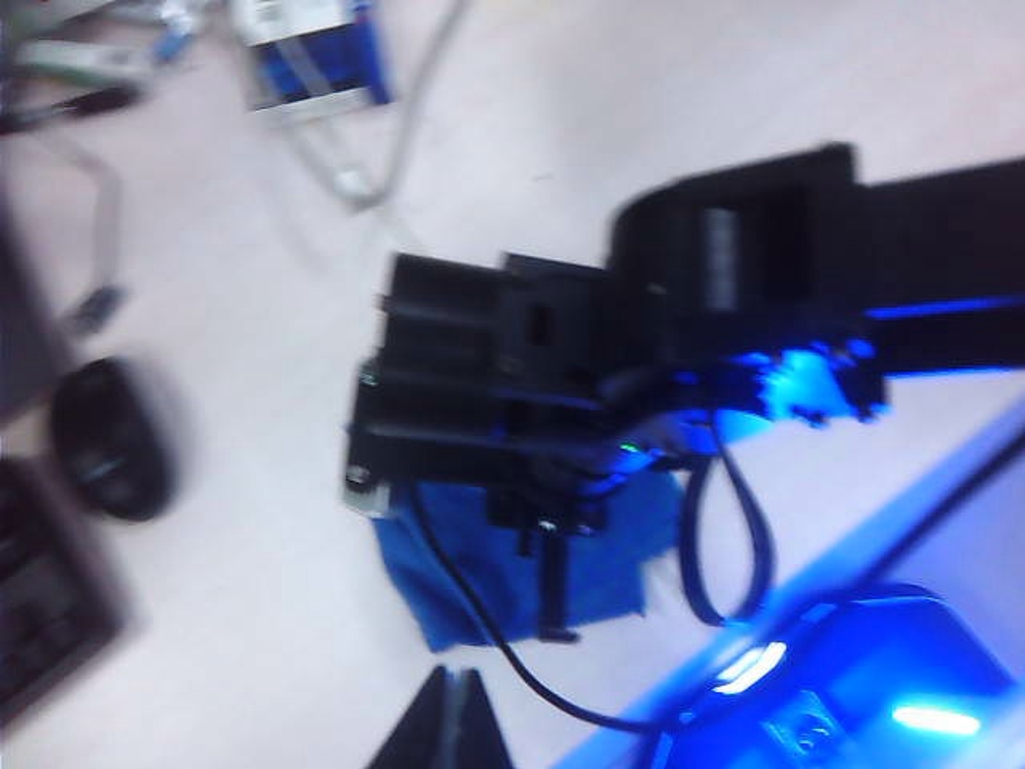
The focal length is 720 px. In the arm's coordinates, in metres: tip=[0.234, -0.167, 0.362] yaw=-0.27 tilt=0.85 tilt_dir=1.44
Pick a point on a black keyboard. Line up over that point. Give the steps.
Black keyboard: pixel (58, 616)
Spot straight below the gripper: (594, 650)
Error right in the picture ≈ -0.304 m
Error up in the picture ≈ 0.011 m
Picture right, in the arm's axes = (cos(yaw), sin(yaw)) = (cos(-0.27), sin(-0.27)) = (0.964, -0.267)
Picture up, in the arm's axes = (-sin(yaw), cos(yaw)) = (0.267, 0.964)
Move = error right × picture right + error up × picture up = -0.304 × (0.964, -0.267) + 0.011 × (0.267, 0.964) = (-0.290, 0.092) m
New position = tip + move = (0.234, -0.167) + (-0.290, 0.092) = (-0.056, -0.075) m
Distance to move = √((-0.290)² + 0.092²) = 0.304 m
Lined up before moving (within 0.02 m)? 0.304 ≥ 0.02, so no
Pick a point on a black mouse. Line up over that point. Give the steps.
Black mouse: pixel (112, 455)
Spot straight below the gripper: (594, 650)
Error right in the picture ≈ -0.282 m
Error up in the picture ≈ 0.103 m
Picture right, in the arm's axes = (cos(yaw), sin(yaw)) = (cos(-0.27), sin(-0.27)) = (0.964, -0.267)
Picture up, in the arm's axes = (-sin(yaw), cos(yaw)) = (0.267, 0.964)
Move = error right × picture right + error up × picture up = -0.282 × (0.964, -0.267) + 0.103 × (0.267, 0.964) = (-0.244, 0.175) m
New position = tip + move = (0.234, -0.167) + (-0.244, 0.175) = (-0.010, 0.008) m
Distance to move = √((-0.244)² + 0.175²) = 0.300 m
Lined up before moving (within 0.02 m)? 0.300 ≥ 0.02, so no
